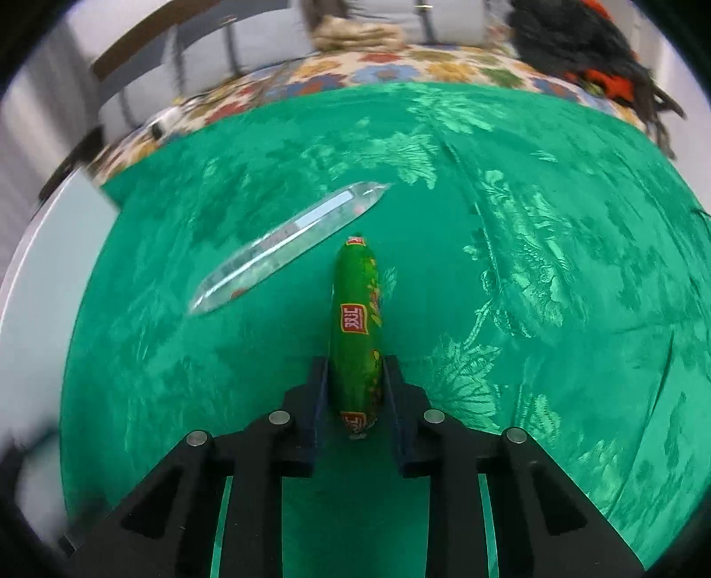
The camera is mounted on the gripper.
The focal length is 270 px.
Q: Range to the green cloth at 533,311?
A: 0.127m or so.
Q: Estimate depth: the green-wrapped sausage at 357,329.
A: Estimated at 0.117m.
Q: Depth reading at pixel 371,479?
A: 0.106m.
